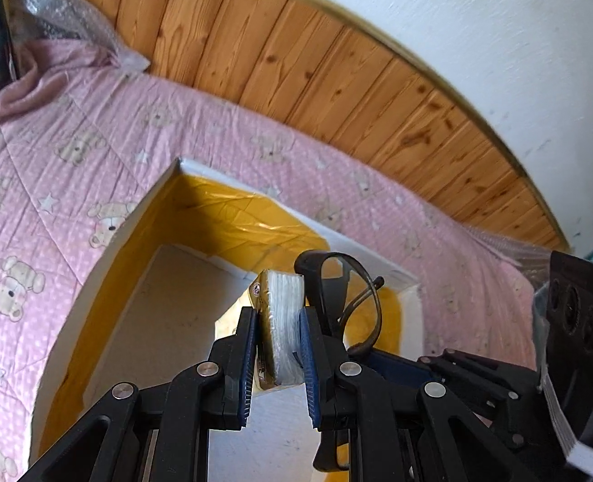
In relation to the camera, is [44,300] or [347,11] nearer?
[44,300]

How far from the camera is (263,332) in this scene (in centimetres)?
11.4

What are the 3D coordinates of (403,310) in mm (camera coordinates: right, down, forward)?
(98, 62, 236)

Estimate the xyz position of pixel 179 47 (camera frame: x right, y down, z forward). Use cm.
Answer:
(-18.7, -32.4, 35.5)

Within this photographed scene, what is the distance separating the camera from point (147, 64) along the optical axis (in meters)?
0.368

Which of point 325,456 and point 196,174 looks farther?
point 196,174

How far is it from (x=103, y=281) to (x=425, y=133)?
0.532 m

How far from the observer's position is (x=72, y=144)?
9.81 inches

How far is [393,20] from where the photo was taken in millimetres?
309

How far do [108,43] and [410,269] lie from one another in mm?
651

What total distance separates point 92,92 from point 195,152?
0.670 feet

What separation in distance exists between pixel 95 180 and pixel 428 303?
1.650ft

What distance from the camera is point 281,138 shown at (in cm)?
44.1

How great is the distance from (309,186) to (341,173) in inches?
3.57

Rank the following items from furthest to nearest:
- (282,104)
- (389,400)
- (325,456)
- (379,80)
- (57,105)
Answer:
(282,104) > (379,80) > (57,105) > (325,456) > (389,400)

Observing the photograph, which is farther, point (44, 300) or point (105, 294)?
point (44, 300)

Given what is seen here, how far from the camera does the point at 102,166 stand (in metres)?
0.262

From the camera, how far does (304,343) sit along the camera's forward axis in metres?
0.104

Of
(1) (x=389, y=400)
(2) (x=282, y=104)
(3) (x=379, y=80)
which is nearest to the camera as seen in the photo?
(1) (x=389, y=400)

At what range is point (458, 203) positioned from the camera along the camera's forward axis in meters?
0.587

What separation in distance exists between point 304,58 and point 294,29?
0.174ft

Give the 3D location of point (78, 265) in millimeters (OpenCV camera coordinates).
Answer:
(-204, 23, 205)

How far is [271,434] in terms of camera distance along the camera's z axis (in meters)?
0.215
